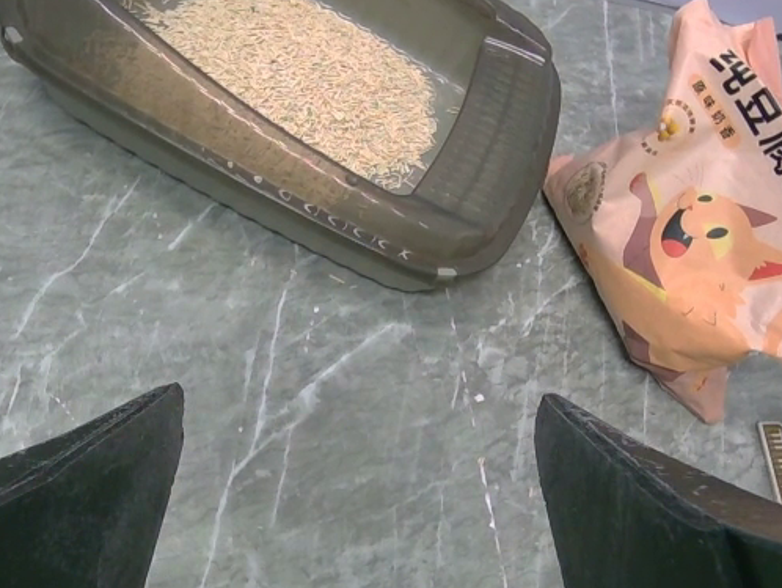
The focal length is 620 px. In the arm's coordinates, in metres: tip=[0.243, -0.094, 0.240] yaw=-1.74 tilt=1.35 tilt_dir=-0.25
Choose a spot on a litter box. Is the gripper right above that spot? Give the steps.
Litter box: at (413, 203)
Where the gripper would land: (231, 528)
Offset right in the picture ≈ 0.074 m
Offset up in the picture ≈ 0.179 m
Picture right, in the arm's axes = (cos(yaw), sin(yaw)) = (cos(-1.74), sin(-1.74)) = (-0.168, -0.986)
Picture up, in the arm's axes = (-sin(yaw), cos(yaw)) = (0.986, -0.168)
Move = offset right × picture right + offset up × picture up = 0.074 × (-0.168, -0.986) + 0.179 × (0.986, -0.168) = (0.164, -0.103) m
New position = tip + move = (0.243, -0.094) + (0.164, -0.103) = (0.407, -0.197) m
Length of the move = √(0.164² + (-0.103)²) = 0.194 m
Lined up (within 0.02 m)? 0.194 ≥ 0.02, so no
